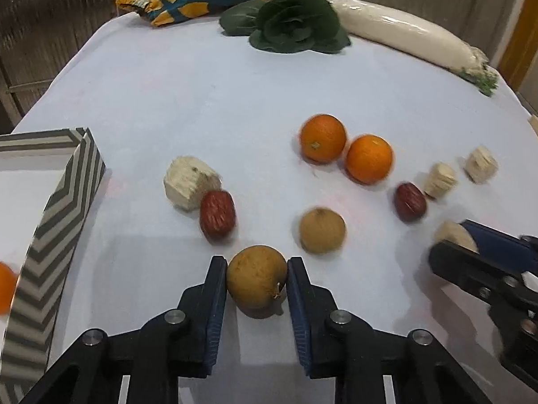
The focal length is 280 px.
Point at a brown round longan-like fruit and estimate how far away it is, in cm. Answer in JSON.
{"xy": [257, 282], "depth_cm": 10.4}
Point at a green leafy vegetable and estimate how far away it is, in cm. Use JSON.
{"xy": [295, 24], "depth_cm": 30.0}
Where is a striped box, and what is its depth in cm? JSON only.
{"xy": [50, 231], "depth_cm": 10.7}
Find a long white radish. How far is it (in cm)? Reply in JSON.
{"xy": [406, 33], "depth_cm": 32.0}
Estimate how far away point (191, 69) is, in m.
0.255
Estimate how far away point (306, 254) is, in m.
0.145
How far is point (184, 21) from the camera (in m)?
0.355
